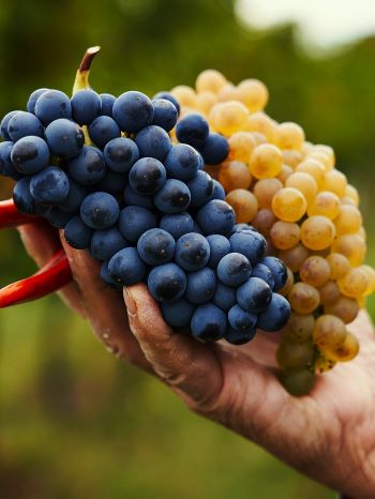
Operator: So how far is the translucent grape at pixel (295, 353) from the single grape at pixel (133, 111)?
(1) 44.8 cm (2) 85.3 cm (3) 23.5 cm (4) 12.4 cm
Robot: (4)
Operator: the camera and the translucent grape at pixel (295, 353) less than 20 cm apart?
(1) No (2) Yes
Robot: (1)
Operator: how far between point (343, 311) and the sunlit grape at pixel (317, 232)
(1) 3.6 cm (2) 1.8 cm (3) 0.9 cm (4) 7.1 cm
Robot: (1)
Operator: Tell me the distance between point (165, 222) and point (140, 200).
Robot: 1.1 cm
Operator: Depth reading at the sunlit grape at pixel (317, 232)?
(1) 37.3 cm (2) 18.6 cm
Robot: (1)
Operator: From where the camera sits, does the single grape at pixel (133, 111) lie nearer than point (343, 311)?
(1) Yes (2) No
Robot: (1)
Operator: does the camera sit more than 90 cm from point (164, 319)
(1) No (2) Yes
Robot: (1)
Operator: Depth estimate for point (140, 200), please.
(1) 114.3 cm (2) 33.5 cm (3) 61.9 cm (4) 18.1 cm
Robot: (2)
